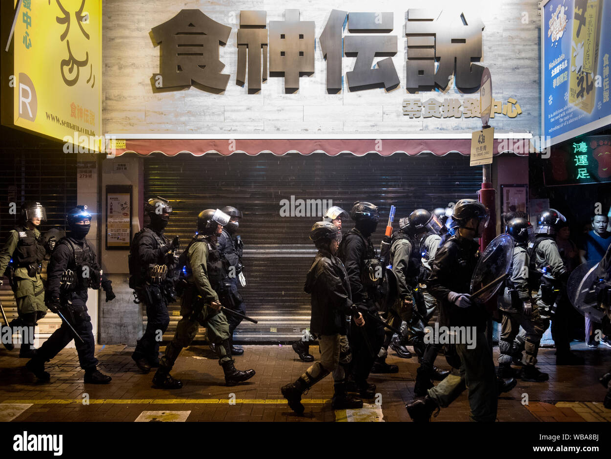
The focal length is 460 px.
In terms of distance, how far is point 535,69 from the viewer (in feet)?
27.4

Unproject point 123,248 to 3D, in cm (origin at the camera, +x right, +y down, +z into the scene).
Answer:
(-328, 34, 831)

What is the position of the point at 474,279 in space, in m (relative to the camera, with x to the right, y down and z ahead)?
(1.64, 0.49, 4.48)

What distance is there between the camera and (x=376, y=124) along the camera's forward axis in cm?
842

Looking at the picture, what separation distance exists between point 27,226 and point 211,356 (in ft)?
12.2

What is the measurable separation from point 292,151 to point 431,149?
2.28 metres

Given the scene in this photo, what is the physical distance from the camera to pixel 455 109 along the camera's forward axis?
328 inches

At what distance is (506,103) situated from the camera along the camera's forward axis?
27.4ft

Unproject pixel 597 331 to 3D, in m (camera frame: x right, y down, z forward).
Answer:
(4.53, 1.57, 7.16)

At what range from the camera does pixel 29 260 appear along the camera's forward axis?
7491mm

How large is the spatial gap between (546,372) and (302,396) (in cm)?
372

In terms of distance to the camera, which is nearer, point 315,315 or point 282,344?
point 315,315

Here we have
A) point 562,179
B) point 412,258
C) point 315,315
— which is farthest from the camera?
point 562,179

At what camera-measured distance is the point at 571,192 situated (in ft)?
28.0

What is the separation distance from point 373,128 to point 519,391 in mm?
4866

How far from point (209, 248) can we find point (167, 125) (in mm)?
3109

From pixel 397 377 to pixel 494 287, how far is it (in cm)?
283

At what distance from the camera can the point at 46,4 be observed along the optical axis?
21.1 ft

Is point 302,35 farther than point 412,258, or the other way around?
point 302,35

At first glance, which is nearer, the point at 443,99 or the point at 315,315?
the point at 315,315

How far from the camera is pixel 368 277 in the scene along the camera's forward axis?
6.01 meters

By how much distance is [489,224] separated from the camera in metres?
5.74

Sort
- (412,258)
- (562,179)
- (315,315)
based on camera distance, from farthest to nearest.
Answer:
1. (562,179)
2. (412,258)
3. (315,315)
